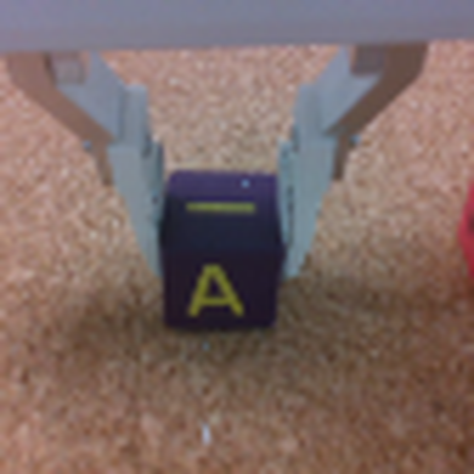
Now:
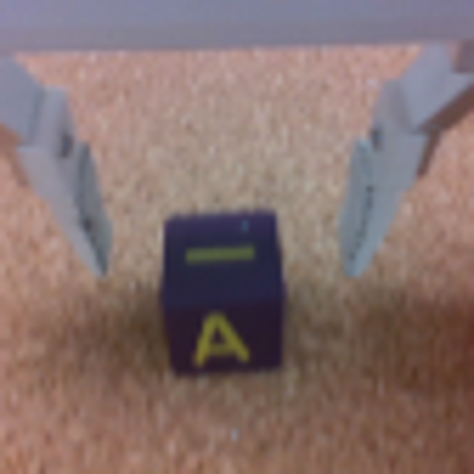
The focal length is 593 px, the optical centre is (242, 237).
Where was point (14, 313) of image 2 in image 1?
[4, 247]
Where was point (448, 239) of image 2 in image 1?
[416, 186]
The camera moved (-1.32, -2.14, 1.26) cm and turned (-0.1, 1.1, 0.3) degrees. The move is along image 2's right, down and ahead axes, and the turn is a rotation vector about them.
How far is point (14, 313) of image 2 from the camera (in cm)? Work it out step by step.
In image 1: (4, 247)
Lens distortion: small
Without the rotation = (4, 247) rotated by (0.1, -1.1, -0.3) degrees = (-9, 247)
Disparity in y = 247 − 313 = -66 px
Pixels from centre = 247 − 237 = 10 px
Depth = (focal length × move down − pixels from centre × move ahead) ÷ disparity = (593 × (-2.14) − 10 × 1.26) ÷ (-66) = (-1269.02 − 12.6) ÷ (-66) = -1281.62 ÷ (-66) = 19.4 cm
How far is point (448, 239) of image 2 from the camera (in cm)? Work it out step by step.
In image 1: (416, 186)
Lens distortion: small
Without the rotation = (416, 186) rotated by (0.1, -1.1, -0.3) degrees = (403, 184)
Disparity in y = 184 − 239 = -55 px
Pixels from centre = 184 − 237 = -53 px
Depth = (focal length × move down − pixels from centre × move ahead) ÷ disparity = (593 × (-2.14) − (-53) × 1.26) ÷ (-55) = (-1269.02 − (-66.78)) ÷ (-55) = -1202.24 ÷ (-55) = 21.9 cm
